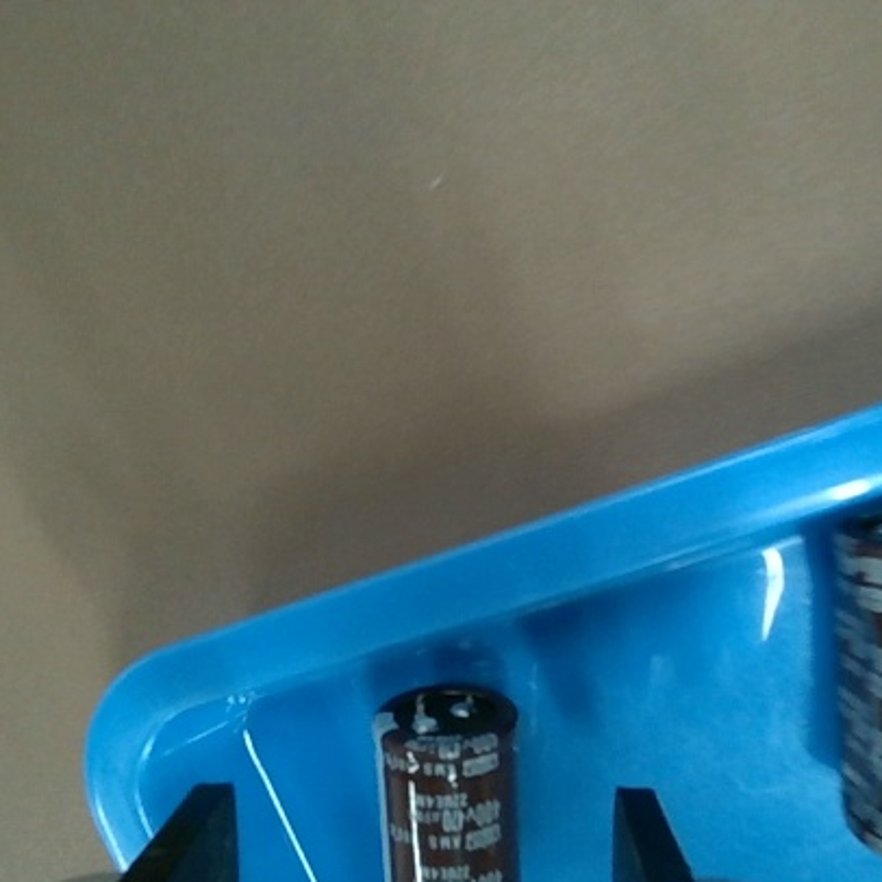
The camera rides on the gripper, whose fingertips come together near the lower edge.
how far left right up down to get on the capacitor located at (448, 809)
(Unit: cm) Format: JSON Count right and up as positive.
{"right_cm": 0.5, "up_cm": 0.7}
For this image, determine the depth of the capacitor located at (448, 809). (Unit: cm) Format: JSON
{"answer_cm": 16.6}
